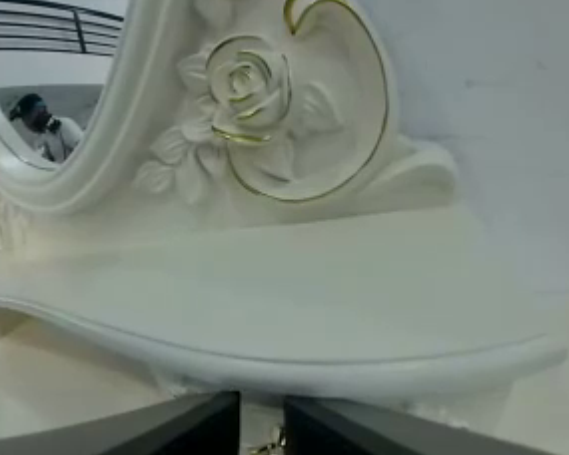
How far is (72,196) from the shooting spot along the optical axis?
27.3 cm

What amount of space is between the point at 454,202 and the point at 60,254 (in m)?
0.42

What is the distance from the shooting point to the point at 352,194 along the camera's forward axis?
7.46 inches

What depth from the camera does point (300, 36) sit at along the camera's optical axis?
163 millimetres

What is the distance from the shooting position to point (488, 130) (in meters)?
0.16

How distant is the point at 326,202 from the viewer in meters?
0.20

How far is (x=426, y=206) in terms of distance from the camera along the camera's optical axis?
0.18 meters

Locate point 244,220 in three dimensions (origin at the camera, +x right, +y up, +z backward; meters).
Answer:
(-0.030, 0.005, -0.224)

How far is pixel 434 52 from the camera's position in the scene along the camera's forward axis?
14.9 cm

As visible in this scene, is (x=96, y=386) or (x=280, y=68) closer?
(x=280, y=68)

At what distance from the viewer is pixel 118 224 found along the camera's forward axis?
0.28 meters

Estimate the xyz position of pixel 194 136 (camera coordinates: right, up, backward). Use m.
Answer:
(-0.065, 0.068, -0.212)

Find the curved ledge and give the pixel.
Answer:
(282, 324)

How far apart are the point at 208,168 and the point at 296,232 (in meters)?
0.08

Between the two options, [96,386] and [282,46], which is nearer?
[282,46]

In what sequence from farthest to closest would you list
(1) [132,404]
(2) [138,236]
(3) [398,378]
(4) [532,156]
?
(2) [138,236], (1) [132,404], (4) [532,156], (3) [398,378]

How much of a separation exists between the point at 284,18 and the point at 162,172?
14.9cm

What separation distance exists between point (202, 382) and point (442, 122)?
0.600 feet
